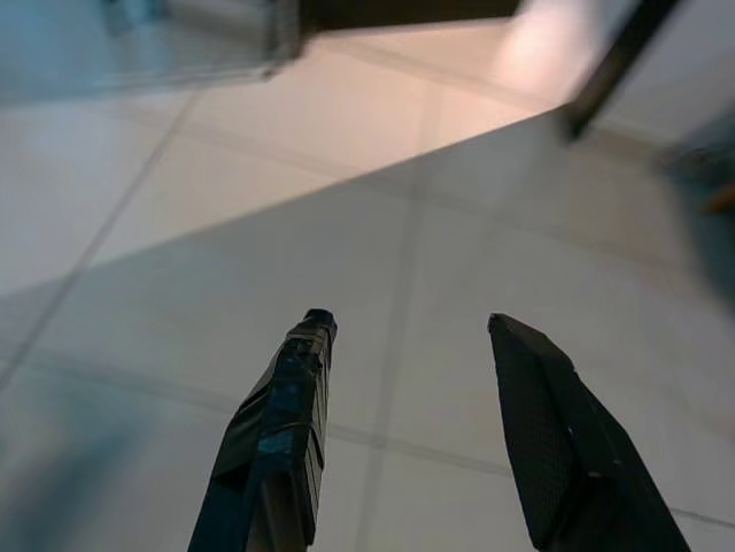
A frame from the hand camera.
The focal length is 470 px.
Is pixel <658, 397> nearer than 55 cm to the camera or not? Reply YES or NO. NO.
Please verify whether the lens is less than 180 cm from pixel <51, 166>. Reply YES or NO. YES.
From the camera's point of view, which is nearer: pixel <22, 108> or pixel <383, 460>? Pixel <383, 460>.
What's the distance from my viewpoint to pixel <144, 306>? 78.5 cm.
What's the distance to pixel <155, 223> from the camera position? 85.4 cm.
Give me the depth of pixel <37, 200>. 83.9 cm.
